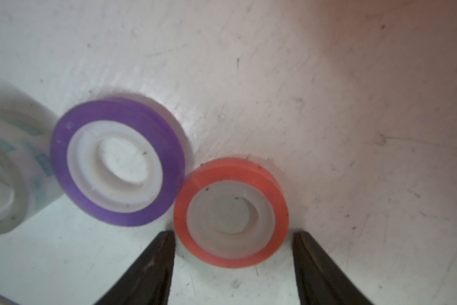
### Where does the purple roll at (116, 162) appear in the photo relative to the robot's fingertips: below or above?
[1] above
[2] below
[1] above

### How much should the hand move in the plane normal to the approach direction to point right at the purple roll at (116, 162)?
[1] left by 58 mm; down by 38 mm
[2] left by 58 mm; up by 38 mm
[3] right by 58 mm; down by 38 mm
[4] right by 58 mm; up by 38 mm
[2] left by 58 mm; up by 38 mm

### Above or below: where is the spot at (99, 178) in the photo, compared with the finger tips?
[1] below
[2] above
[2] above

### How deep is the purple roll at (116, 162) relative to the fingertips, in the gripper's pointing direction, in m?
0.010 m

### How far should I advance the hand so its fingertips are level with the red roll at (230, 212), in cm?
0.6 cm

